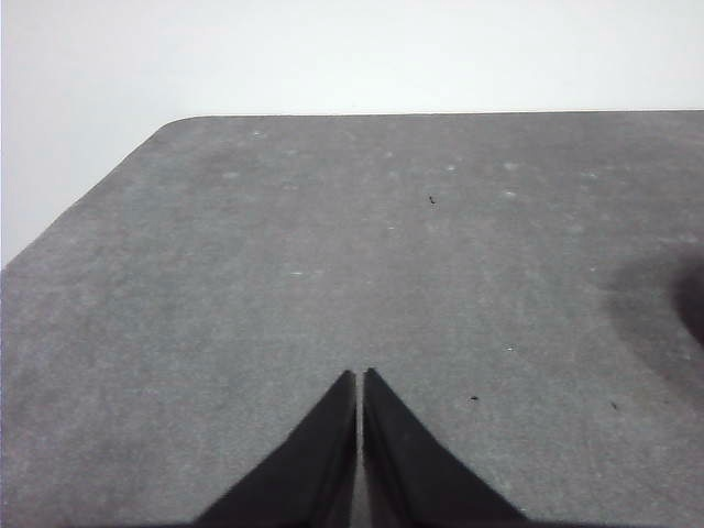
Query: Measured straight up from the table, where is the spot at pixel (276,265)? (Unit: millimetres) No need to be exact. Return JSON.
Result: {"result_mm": 0}
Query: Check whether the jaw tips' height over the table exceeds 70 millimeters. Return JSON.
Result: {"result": true}
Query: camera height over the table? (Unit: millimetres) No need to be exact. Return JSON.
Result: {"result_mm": 208}
